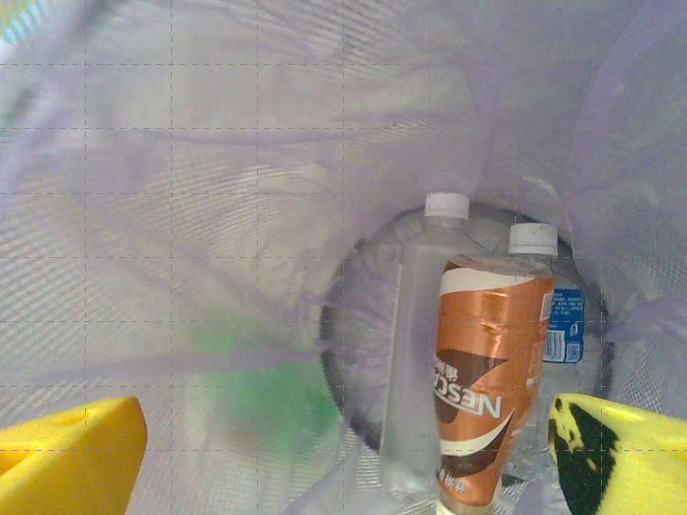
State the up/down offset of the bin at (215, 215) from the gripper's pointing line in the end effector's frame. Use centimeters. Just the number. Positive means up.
0.8
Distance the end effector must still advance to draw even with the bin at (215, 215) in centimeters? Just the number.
10.5
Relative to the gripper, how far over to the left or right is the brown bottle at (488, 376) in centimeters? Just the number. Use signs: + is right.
7.4
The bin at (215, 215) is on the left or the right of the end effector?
left
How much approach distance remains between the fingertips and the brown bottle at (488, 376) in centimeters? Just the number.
9.7
